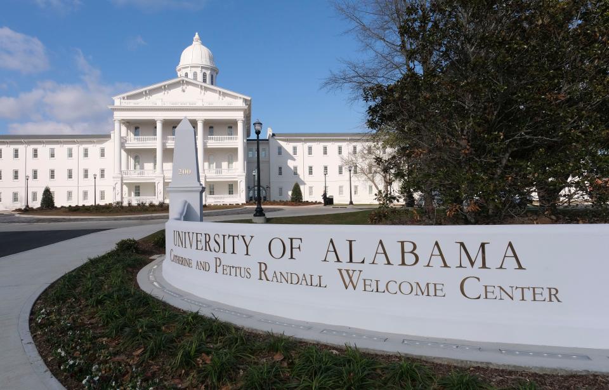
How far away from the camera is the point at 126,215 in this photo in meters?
32.8

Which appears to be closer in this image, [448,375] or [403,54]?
[448,375]

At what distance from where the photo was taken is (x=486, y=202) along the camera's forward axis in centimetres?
899

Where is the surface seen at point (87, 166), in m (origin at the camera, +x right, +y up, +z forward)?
(-29.93, 3.99, 54.12)

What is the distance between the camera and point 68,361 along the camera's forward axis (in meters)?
4.01

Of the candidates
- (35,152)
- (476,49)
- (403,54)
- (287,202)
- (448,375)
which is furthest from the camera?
(35,152)

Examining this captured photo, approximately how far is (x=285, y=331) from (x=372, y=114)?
27.3ft

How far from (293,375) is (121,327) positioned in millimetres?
2536

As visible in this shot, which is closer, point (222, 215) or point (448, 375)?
point (448, 375)

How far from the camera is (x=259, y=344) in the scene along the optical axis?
160 inches

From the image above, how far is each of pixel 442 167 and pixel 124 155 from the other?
4746cm

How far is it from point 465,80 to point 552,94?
191 cm

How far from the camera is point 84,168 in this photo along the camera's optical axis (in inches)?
2132

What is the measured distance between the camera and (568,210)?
11.9 metres

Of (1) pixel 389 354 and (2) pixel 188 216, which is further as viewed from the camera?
(2) pixel 188 216

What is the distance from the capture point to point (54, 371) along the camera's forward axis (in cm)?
391

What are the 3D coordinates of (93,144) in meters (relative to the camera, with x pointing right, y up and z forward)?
(-29.23, 6.99, 54.28)

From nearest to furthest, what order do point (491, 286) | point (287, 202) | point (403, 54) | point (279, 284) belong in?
point (491, 286) → point (279, 284) → point (403, 54) → point (287, 202)

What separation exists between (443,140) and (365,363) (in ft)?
24.6

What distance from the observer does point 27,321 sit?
5.41 metres

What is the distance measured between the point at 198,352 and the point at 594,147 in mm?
8140

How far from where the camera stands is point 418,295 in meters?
4.52

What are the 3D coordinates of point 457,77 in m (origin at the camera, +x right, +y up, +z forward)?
(3.89, 2.98, 9.98)
